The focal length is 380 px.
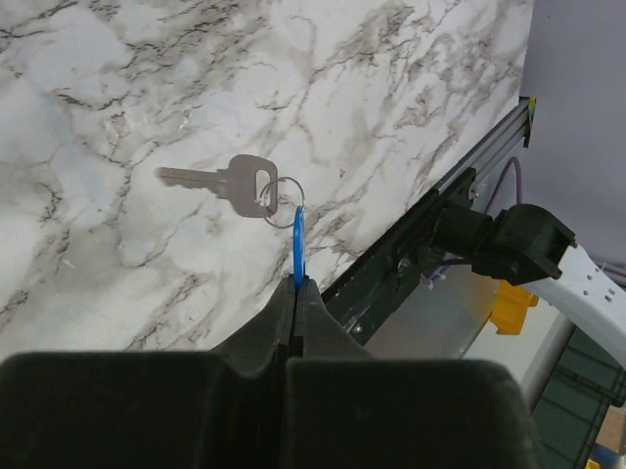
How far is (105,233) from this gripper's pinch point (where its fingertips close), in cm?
12.3

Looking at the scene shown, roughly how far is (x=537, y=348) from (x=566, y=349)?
0.160 m

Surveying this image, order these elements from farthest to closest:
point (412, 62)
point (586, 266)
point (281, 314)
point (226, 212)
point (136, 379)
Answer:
1. point (586, 266)
2. point (412, 62)
3. point (226, 212)
4. point (281, 314)
5. point (136, 379)

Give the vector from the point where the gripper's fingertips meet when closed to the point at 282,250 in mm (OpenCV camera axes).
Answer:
(-21, -9, 167)

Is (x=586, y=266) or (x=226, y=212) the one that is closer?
(x=226, y=212)

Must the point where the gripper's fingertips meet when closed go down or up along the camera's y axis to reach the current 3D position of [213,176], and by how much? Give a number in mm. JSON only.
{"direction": "up", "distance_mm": 59}

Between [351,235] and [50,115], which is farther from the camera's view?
[351,235]

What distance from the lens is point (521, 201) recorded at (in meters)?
0.761

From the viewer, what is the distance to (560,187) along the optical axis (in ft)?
2.267

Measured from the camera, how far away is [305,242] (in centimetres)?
33.5

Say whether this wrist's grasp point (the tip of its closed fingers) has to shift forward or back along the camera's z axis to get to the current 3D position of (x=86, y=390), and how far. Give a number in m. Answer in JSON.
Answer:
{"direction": "back", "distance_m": 0.118}

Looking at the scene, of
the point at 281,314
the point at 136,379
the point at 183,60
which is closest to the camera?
the point at 136,379

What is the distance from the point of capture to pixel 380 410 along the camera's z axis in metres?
0.030

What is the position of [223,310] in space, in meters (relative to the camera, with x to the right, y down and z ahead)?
(-0.070, 0.054, 0.291)

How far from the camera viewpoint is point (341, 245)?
378 millimetres

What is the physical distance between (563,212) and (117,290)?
769 mm

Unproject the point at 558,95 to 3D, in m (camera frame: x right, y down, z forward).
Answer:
(0.388, -0.230, 0.604)

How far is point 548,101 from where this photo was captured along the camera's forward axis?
2.036 feet

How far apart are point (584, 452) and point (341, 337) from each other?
8.186 ft

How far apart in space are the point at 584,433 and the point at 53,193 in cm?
258.4

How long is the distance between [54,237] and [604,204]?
787mm

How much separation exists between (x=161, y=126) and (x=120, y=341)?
0.133 meters

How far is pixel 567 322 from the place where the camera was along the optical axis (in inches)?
97.94

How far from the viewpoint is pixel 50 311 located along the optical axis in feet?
0.652

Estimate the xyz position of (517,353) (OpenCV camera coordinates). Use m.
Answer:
(1.289, 0.728, 2.421)

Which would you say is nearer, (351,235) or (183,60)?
(183,60)

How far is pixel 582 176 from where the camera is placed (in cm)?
65.5
